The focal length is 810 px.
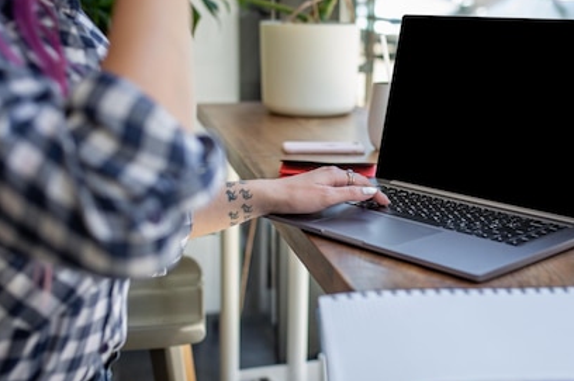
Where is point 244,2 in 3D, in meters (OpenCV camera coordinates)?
(-0.11, -0.48, 2.07)

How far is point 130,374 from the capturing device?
7.56 ft

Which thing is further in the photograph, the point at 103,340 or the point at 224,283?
the point at 224,283

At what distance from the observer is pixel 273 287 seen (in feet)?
8.36

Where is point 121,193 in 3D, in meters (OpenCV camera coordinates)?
(-0.11, 0.00, 0.55)

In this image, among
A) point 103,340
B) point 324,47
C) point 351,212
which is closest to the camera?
point 103,340

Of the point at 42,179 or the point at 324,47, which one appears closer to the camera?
the point at 42,179

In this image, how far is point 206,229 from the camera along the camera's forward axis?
1052mm

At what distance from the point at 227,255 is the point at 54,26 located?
1.12 metres

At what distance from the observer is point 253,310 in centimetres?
264

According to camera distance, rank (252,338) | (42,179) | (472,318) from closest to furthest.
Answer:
1. (42,179)
2. (472,318)
3. (252,338)

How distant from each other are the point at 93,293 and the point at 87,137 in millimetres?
224

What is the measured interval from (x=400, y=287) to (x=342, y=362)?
0.20 meters

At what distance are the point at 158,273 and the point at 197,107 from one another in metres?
0.98

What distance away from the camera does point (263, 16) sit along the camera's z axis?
7.82 ft

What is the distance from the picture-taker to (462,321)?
637mm

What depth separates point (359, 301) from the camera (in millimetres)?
690

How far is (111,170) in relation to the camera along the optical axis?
550 mm

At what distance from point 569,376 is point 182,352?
1101 millimetres

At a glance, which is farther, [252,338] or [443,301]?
[252,338]

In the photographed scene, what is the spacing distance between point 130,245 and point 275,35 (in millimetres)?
1186

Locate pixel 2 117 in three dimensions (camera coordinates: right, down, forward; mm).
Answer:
(-183, -47, 532)

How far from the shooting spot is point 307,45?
166 cm
